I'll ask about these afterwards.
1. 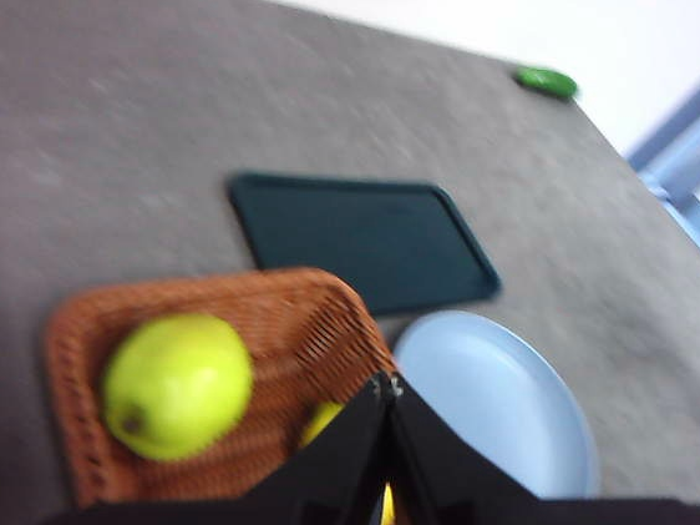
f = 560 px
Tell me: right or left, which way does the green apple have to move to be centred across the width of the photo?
right

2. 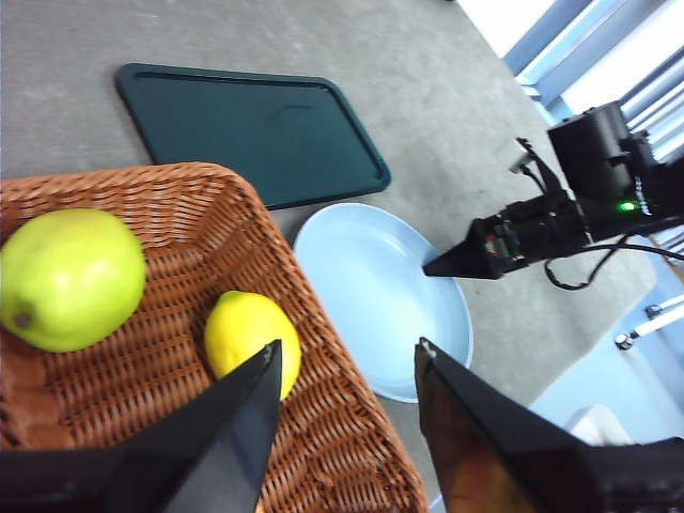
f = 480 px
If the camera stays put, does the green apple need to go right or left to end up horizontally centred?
right

